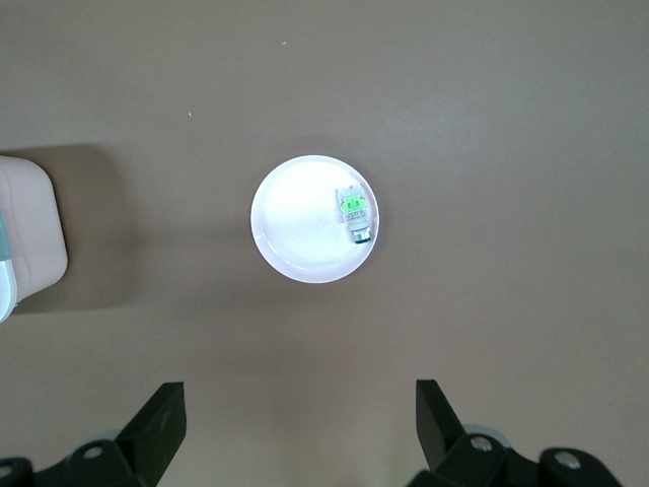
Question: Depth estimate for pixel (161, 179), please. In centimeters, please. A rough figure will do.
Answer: 58

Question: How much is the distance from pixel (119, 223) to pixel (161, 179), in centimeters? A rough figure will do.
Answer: 10

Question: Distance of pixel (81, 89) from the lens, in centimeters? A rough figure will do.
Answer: 57

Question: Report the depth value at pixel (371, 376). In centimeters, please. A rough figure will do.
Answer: 62

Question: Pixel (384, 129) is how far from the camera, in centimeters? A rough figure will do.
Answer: 55

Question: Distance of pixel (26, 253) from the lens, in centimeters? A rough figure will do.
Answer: 51

